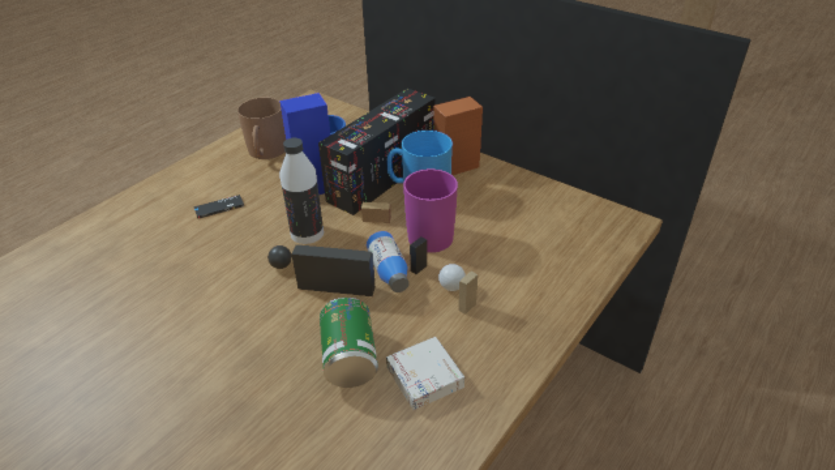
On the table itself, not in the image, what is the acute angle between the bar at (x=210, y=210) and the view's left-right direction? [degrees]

approx. 25°

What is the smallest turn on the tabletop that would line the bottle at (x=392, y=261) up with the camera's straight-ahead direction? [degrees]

approx. 19°

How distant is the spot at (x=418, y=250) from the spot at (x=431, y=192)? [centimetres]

approx. 13.6 centimeters

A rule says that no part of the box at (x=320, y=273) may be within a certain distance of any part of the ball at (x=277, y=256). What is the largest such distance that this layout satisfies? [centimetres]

approx. 3.2 centimeters

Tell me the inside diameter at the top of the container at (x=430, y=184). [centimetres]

approx. 8.5 centimeters

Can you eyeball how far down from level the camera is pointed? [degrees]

approx. 40°

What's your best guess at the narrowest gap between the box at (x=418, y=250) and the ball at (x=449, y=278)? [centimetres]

approx. 4.2 centimeters

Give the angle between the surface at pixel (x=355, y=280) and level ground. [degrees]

approx. 90°

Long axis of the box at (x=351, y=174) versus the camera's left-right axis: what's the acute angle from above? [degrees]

approx. 53°

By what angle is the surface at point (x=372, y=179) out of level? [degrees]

approx. 90°

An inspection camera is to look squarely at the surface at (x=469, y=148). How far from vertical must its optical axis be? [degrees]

approx. 90°

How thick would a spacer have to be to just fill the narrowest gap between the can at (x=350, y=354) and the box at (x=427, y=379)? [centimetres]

approx. 1.5 centimeters

